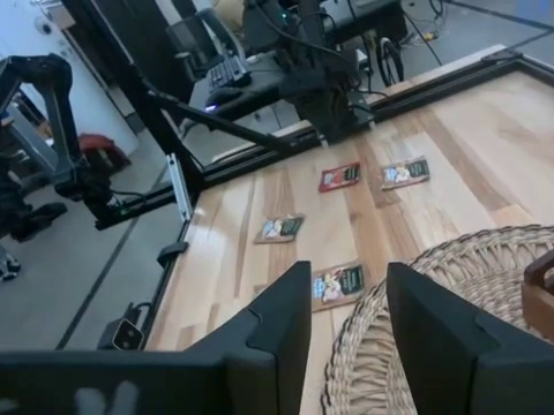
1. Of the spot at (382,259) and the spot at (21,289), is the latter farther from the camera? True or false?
true
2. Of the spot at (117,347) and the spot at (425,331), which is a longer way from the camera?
Comparing the spot at (117,347) with the spot at (425,331), the object at greater depth is the spot at (117,347).
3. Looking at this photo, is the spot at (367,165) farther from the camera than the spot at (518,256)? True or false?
true
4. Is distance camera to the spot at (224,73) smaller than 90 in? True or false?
true
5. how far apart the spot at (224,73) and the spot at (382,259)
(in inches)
The real-world distance between the spot at (224,73) and the spot at (382,259) is approximately 43.6 in.
